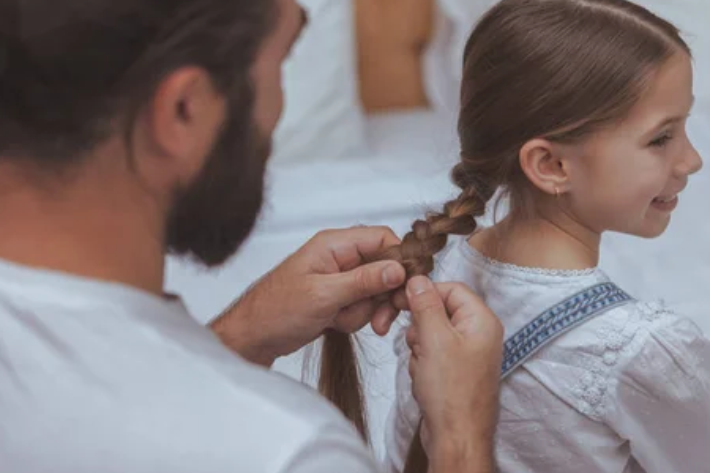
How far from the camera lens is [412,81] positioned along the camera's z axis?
8.10 ft

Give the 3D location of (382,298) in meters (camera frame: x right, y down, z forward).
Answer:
(0.03, 0.06, 1.06)

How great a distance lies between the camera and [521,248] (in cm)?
105

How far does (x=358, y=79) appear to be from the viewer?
96.2 inches

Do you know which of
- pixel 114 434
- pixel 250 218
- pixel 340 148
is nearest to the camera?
pixel 114 434

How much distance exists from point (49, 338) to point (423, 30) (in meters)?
1.82

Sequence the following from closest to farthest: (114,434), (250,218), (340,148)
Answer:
(114,434) < (250,218) < (340,148)

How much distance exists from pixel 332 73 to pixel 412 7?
35 cm

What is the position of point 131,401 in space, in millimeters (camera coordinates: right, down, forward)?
(-145, 107, 725)

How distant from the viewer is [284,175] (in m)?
2.01

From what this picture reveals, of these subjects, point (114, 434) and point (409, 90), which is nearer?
point (114, 434)

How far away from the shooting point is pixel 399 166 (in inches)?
80.7

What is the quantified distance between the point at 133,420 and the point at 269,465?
9 cm

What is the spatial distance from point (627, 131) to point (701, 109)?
1253mm

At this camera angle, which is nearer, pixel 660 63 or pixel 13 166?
pixel 13 166

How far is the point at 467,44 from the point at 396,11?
140 cm

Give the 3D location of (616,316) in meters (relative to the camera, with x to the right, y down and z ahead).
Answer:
(0.23, 0.07, 0.97)

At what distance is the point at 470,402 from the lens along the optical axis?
921 millimetres

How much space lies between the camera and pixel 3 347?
2.43 feet

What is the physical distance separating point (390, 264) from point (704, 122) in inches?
50.1

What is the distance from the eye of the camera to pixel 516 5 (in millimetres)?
1029

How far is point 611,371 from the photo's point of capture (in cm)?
97

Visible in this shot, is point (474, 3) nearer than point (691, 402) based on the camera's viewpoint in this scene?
No
